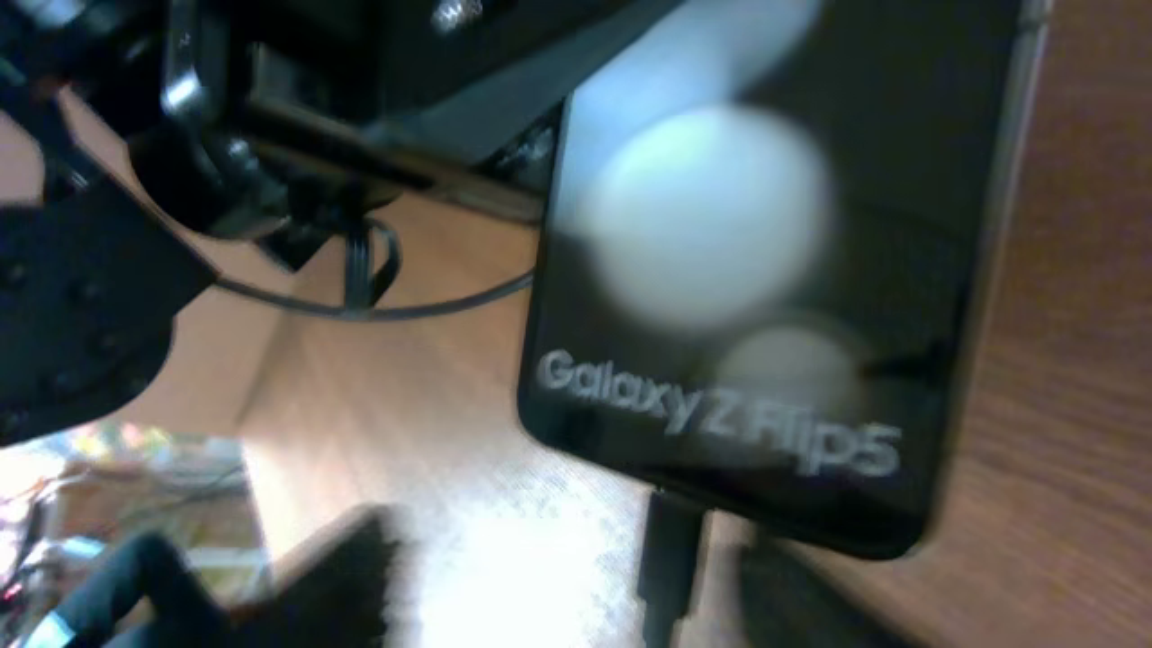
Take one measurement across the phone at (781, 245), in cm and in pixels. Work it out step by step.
Physical size ≈ 6.7 cm
Edge pixels: (549, 199), (983, 286)
Size in pixels = sqrt((983 - 549)^2 + (286 - 199)^2) = 443 px
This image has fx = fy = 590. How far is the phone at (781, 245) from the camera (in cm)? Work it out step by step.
Depth = focal length * physical size / size in pixels = 590 * 6.7 / 443 = 8.9 cm
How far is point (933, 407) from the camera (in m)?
0.073
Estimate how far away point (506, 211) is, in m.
0.149
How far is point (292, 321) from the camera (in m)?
0.645
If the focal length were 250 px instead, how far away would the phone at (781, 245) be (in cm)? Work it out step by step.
Depth = focal length * physical size / size in pixels = 250 * 6.7 / 443 = 3.8 cm
